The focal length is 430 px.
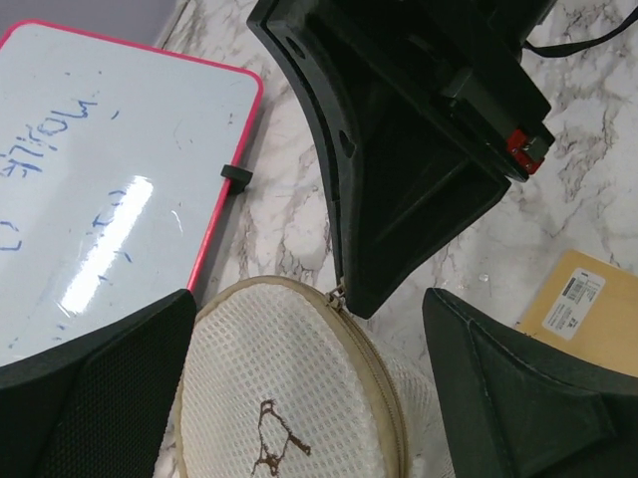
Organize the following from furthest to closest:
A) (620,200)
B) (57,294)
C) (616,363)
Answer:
(57,294) > (620,200) > (616,363)

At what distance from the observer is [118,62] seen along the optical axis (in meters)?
0.493

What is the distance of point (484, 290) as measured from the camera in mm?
324

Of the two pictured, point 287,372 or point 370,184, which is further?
point 287,372

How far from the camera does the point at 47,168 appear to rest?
1.426 ft

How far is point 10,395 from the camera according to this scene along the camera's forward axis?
64 mm

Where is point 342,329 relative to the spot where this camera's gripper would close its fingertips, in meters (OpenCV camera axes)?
(0.014, 0.017, 0.029)

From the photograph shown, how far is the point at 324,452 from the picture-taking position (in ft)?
0.583

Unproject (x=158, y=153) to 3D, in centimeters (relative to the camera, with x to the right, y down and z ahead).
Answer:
(-16.7, -8.8, 45.2)

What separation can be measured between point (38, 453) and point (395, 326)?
29.3 cm

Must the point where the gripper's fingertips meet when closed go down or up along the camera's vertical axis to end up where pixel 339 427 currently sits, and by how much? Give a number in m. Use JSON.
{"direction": "down", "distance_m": 0.056}

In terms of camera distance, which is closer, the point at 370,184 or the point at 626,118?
the point at 370,184

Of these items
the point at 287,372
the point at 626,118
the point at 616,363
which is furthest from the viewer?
the point at 626,118

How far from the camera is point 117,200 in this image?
0.427m

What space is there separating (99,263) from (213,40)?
392mm

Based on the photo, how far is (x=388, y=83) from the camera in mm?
127

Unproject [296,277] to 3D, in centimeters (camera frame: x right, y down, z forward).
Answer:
(-2.0, 3.5, 39.8)

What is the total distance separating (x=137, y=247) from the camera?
41.1 cm

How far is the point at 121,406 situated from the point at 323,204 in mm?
336

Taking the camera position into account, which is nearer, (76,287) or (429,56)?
(429,56)

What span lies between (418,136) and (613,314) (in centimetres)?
21.7

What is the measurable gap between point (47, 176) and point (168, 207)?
12.5cm

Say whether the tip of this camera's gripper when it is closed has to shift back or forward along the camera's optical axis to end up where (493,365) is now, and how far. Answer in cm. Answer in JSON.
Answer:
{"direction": "back", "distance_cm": 6.0}

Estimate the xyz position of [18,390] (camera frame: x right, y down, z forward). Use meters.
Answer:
(-0.046, 0.023, 0.066)

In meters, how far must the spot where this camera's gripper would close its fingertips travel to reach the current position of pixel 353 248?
0.028

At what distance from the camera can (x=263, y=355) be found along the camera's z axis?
0.205 m

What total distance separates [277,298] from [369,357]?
0.051m
